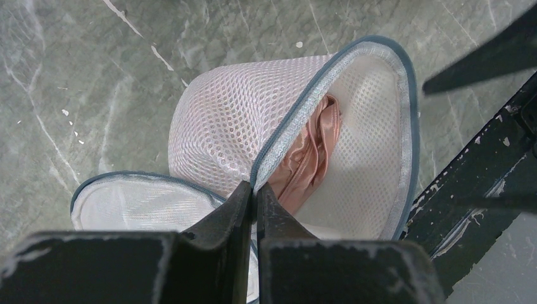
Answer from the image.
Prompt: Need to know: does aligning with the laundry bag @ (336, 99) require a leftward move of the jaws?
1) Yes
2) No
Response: 2) No

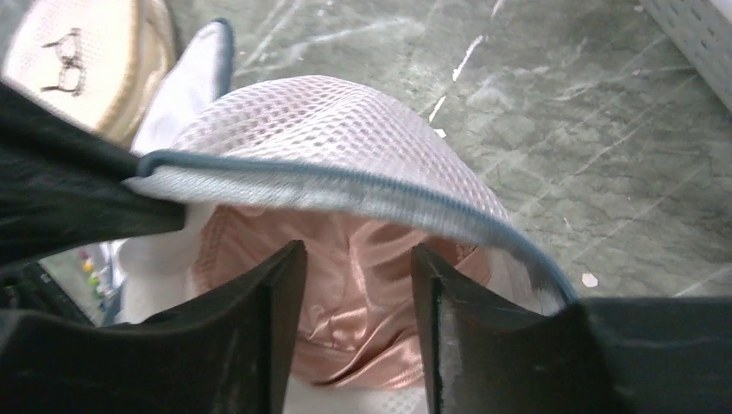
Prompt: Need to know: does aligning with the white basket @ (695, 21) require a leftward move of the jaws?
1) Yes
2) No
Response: 2) No

